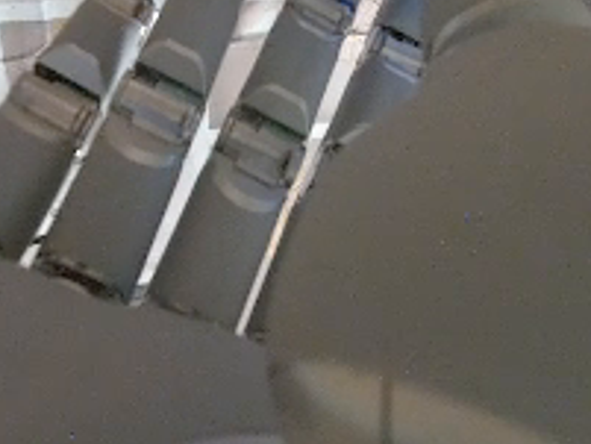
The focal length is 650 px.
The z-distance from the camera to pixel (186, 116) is 12 centimeters.
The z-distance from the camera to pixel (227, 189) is 12 centimeters.
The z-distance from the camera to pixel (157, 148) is 11 centimeters.
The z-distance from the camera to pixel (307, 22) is 13 centimeters.
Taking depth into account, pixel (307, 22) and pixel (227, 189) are 4 centimeters apart.
